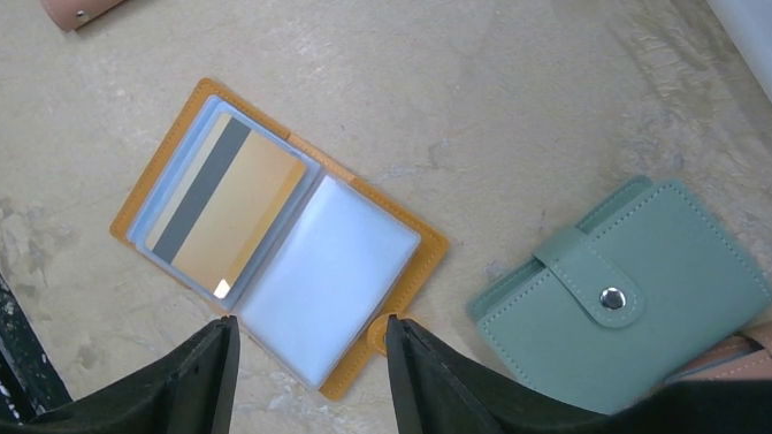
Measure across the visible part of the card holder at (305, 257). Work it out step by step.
Actual span: about 14.9 cm
Edge pixels: (153, 158), (379, 313)
Span in the image = sqrt((379 - 153)^2 + (313 - 158)^2) = 274 px
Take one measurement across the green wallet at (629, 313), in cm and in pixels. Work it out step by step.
Actual span: about 7.2 cm
Edge pixels: (569, 227), (669, 371)
Span in the image = sqrt((669 - 569)^2 + (371 - 227)^2) = 175 px
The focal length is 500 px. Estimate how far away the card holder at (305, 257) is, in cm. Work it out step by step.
Depth = focal length * actual span / span in the image = 500 * 14.9 / 274 = 27.2 cm
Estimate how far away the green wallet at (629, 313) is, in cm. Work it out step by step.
Depth = focal length * actual span / span in the image = 500 * 7.2 / 175 = 20.6 cm
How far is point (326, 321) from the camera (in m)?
0.248
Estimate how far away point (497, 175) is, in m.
0.248
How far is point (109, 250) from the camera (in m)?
0.293
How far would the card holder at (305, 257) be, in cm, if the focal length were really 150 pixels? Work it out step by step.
Depth = focal length * actual span / span in the image = 150 * 14.9 / 274 = 8.2 cm
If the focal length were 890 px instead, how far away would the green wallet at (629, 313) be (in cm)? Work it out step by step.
Depth = focal length * actual span / span in the image = 890 * 7.2 / 175 = 36.6 cm
